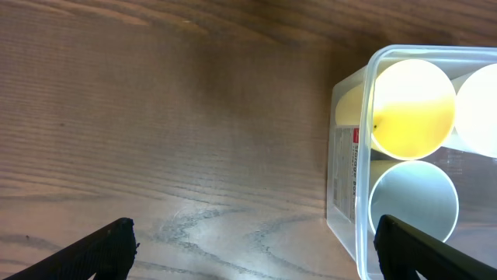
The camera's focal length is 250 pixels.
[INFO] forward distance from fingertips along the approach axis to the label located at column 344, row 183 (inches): 5.0
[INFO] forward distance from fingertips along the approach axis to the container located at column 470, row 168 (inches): 7.2
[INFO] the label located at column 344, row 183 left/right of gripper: right
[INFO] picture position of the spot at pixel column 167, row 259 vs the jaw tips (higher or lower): lower
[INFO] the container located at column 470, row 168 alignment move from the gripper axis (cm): right: 26.1, down: 8.8
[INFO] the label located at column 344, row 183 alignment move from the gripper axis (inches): right: 3.5, down: 2.7
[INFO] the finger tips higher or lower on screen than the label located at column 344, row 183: lower
